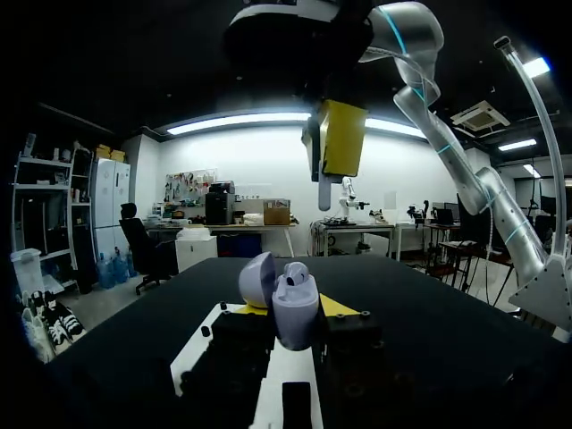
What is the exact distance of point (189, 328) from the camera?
22.0 centimetres

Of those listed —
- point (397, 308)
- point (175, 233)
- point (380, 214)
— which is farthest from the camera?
point (175, 233)

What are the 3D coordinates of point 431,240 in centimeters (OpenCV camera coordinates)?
(197.9, 23.8, 232.1)

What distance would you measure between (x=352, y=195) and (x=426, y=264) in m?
2.014

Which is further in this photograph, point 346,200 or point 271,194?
point 271,194

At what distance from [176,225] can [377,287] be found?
2.943 meters

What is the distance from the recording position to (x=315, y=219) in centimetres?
309.2

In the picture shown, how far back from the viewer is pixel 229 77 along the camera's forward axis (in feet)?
7.367

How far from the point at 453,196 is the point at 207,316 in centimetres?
472.1

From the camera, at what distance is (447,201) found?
10.356 ft

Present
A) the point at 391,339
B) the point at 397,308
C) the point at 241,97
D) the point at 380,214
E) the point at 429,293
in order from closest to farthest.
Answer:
the point at 391,339 → the point at 397,308 → the point at 429,293 → the point at 380,214 → the point at 241,97

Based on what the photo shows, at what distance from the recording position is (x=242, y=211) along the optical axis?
2824mm

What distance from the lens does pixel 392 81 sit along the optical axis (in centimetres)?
225.8

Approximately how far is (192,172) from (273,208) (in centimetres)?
186.6

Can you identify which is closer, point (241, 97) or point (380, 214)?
point (380, 214)

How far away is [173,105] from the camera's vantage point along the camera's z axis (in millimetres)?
2450

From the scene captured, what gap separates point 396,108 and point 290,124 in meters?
2.090

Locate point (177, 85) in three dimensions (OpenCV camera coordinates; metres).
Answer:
(-2.161, -2.481, 2.112)

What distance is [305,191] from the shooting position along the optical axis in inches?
121.10

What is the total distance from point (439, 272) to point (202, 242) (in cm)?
331.2

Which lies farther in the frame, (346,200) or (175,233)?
(175,233)

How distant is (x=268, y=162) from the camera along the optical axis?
305.2cm

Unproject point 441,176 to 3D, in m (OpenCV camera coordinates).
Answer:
(3.122, -1.061, 3.157)
